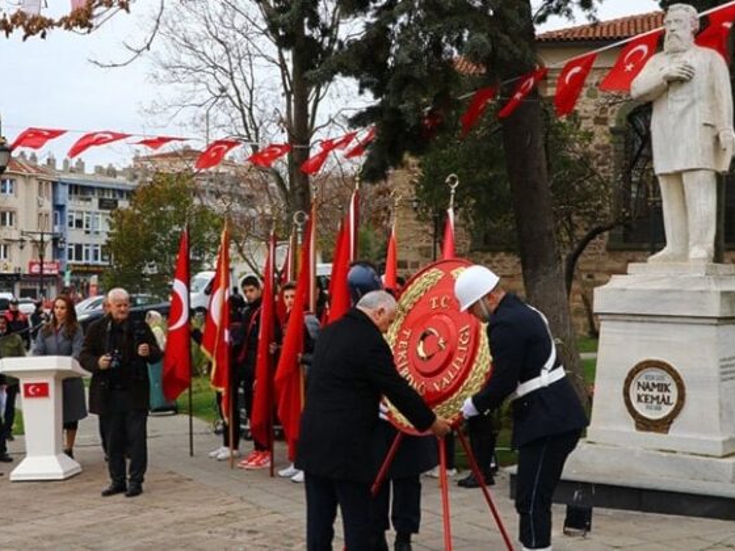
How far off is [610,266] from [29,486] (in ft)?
70.8

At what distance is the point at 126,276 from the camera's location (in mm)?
49136

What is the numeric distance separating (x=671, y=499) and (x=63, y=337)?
22.5ft

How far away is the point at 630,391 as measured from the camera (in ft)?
29.5

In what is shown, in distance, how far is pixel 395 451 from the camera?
6.82m

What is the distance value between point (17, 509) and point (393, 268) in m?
4.24

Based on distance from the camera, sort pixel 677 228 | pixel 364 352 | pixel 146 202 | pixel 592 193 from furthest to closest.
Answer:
pixel 146 202, pixel 592 193, pixel 677 228, pixel 364 352

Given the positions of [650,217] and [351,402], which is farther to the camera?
[650,217]

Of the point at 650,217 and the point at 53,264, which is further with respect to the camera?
the point at 53,264

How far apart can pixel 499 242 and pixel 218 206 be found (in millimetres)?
16415

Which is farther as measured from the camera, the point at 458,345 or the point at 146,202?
the point at 146,202

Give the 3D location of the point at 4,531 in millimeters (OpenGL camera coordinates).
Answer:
(-2797, -1978, -8431)

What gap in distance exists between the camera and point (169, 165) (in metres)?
52.2

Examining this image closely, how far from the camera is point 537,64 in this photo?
39.6 ft

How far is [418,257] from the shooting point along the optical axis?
103 feet

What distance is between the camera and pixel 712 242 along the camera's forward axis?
30.2 feet

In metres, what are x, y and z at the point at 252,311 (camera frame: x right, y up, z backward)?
(-1.23, -0.39, -11.78)

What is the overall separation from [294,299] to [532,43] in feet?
13.8

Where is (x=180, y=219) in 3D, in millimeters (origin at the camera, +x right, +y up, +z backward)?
(-8274, 2467, -48476)

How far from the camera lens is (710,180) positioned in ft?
30.3

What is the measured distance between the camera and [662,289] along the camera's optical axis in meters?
8.85

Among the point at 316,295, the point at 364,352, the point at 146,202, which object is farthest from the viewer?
the point at 146,202

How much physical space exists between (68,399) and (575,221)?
727 inches
